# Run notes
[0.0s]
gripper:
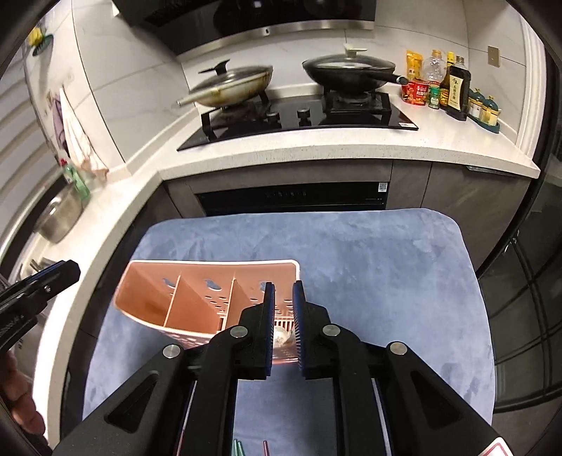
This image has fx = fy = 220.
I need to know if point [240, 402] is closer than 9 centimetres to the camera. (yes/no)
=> No
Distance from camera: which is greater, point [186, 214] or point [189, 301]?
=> Point [186, 214]
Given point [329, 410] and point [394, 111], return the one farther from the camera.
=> Point [394, 111]
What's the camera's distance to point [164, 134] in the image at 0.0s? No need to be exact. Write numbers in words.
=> Seventy-three centimetres
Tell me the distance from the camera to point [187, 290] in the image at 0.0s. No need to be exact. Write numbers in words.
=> Twenty-two centimetres
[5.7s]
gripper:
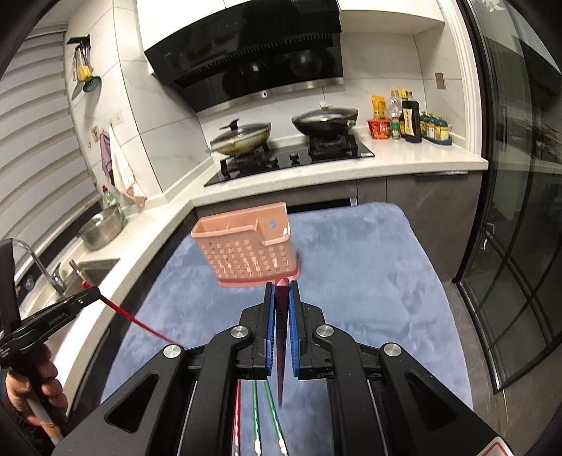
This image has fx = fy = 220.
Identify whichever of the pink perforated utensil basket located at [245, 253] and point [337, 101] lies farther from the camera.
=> Point [337, 101]
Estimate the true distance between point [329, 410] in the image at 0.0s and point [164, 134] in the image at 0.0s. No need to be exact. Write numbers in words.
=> Ninety-nine centimetres
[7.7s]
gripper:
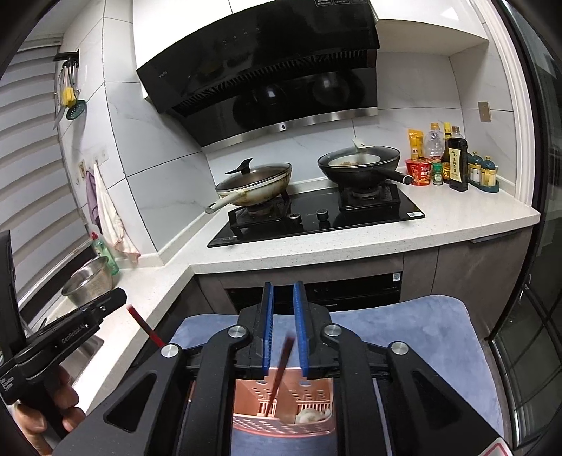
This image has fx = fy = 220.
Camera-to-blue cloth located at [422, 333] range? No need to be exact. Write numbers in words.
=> Thirty-two centimetres
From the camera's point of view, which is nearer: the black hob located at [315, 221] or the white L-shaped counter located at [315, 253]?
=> The white L-shaped counter
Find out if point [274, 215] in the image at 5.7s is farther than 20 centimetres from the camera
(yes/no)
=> Yes
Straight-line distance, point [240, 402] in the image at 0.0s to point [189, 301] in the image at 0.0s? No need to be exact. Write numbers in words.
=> Fifteen centimetres
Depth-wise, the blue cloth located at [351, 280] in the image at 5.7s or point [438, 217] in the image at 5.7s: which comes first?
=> The blue cloth located at [351, 280] in the image at 5.7s
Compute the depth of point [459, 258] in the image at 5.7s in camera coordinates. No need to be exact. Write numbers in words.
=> Ninety-one centimetres
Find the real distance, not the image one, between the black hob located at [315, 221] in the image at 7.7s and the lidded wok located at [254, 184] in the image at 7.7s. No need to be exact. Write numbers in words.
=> Twenty-five centimetres
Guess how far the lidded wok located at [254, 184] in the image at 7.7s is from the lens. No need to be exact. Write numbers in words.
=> Seventy-four centimetres
